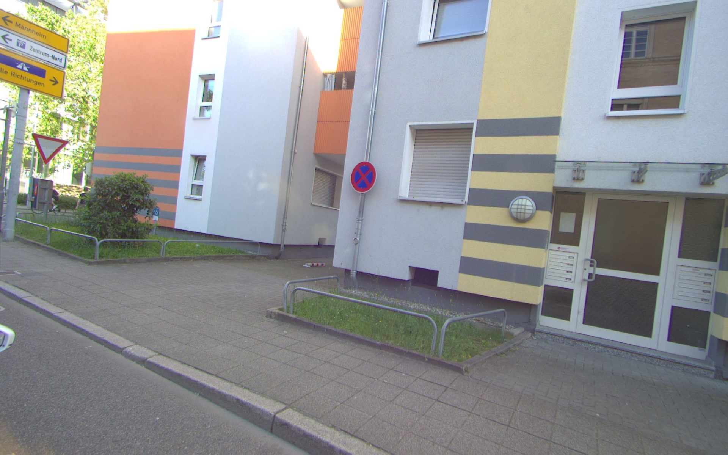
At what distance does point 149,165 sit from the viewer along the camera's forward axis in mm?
14455

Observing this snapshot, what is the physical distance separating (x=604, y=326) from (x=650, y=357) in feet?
2.37

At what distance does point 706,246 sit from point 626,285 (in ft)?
3.48

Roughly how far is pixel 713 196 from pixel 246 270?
8.81 metres

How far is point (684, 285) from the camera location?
5184 millimetres

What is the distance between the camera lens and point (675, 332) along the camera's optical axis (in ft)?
17.1

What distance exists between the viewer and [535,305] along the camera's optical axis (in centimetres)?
571

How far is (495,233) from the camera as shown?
604 centimetres

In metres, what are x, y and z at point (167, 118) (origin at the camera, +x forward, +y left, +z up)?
(14.13, 7.48, 4.34)

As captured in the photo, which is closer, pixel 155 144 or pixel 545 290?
pixel 545 290

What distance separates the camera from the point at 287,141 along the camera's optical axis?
11.9 metres

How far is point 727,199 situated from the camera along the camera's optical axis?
4.99m

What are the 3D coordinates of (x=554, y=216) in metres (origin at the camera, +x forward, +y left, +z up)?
(6.02, -3.04, 0.32)

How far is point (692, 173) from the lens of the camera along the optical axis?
4898 mm

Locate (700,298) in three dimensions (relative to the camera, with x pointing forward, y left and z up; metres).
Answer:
(5.09, -4.55, -0.80)

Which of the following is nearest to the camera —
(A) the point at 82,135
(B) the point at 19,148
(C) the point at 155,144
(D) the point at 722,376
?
(D) the point at 722,376

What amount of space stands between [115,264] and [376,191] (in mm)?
6001

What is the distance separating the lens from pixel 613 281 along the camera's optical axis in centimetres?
560

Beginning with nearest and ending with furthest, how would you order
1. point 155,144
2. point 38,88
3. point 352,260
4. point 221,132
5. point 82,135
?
point 352,260
point 38,88
point 221,132
point 155,144
point 82,135

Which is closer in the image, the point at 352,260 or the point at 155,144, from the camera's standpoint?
the point at 352,260

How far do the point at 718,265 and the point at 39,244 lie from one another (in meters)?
13.4

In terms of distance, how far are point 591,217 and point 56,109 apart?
32674 mm

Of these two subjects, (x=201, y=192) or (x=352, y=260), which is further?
(x=201, y=192)
